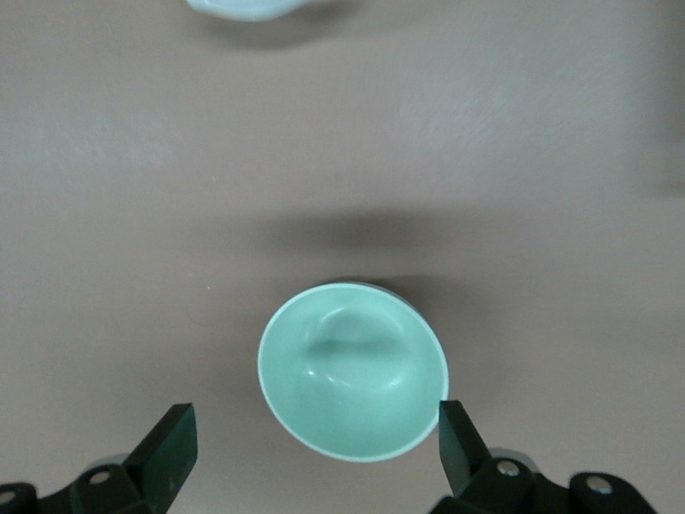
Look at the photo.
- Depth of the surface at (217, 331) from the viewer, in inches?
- 14.3 in
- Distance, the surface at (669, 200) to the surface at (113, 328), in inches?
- 18.0 in
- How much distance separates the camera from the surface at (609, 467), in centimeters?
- 31.7 cm
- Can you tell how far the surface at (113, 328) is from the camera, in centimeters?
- 38.5 cm
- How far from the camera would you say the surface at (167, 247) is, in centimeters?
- 35.5 cm
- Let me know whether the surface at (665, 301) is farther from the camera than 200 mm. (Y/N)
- Y
